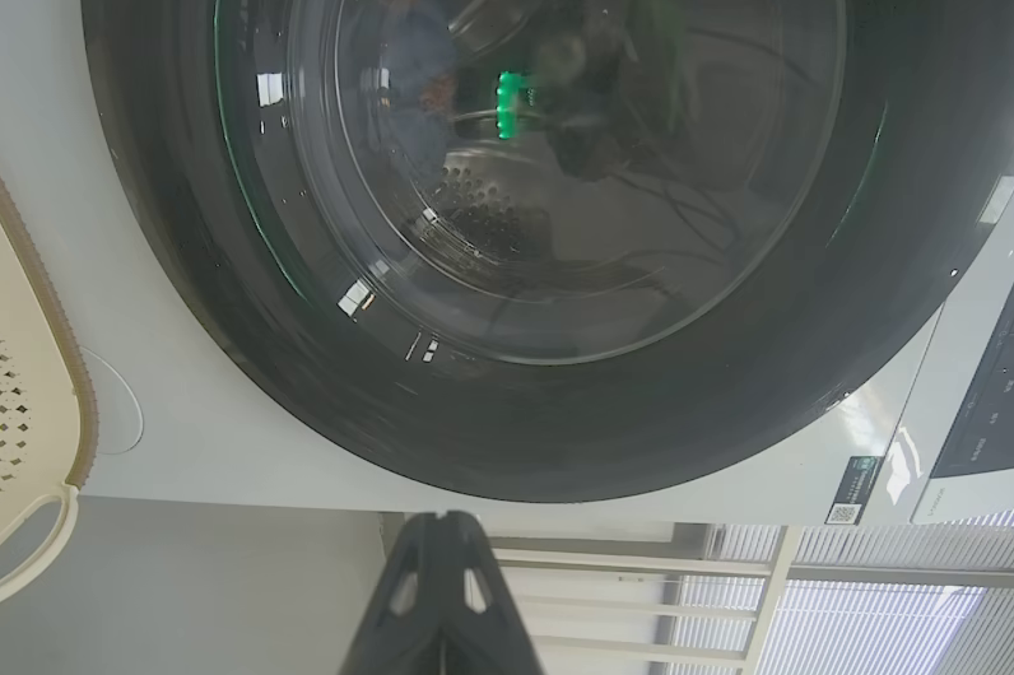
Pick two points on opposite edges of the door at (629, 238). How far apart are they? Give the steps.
Physical span ≈ 43.1 cm
Opposite edges: (147, 238), (986, 238)
Apparent span = 986 − 147 = 839 px
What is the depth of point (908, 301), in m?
0.309
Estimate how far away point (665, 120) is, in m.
0.357
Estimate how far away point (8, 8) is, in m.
0.330
